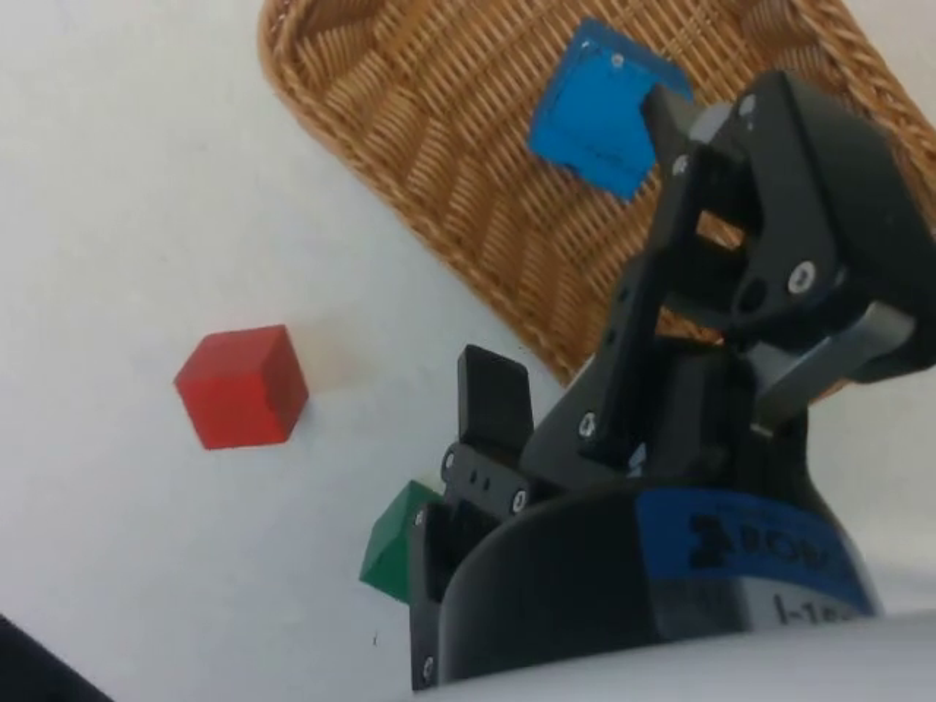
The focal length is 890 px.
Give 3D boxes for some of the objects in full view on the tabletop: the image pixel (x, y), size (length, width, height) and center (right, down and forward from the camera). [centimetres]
red cube: [243, 388]; [5.0, 4.9, 5.0]; [-12.3, 1.7, 49.8] cm

